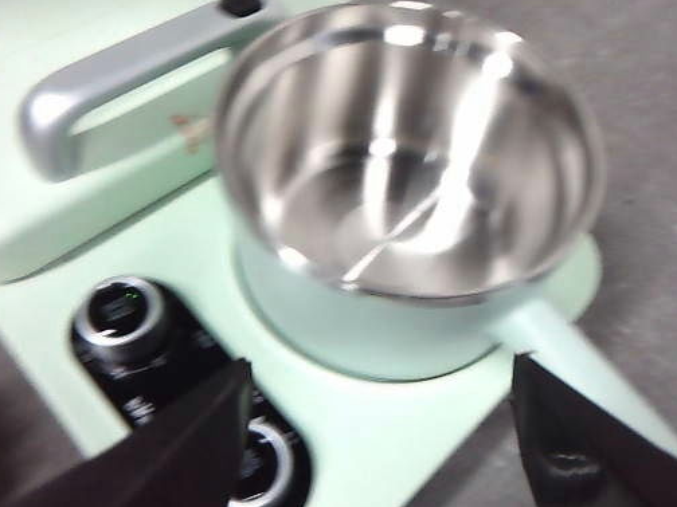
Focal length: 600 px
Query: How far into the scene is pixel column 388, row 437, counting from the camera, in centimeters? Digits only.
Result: 26.3
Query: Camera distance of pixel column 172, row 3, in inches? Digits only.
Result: 13.7
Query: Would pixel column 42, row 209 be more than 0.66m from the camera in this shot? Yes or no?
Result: No
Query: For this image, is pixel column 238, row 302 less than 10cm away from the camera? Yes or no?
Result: No
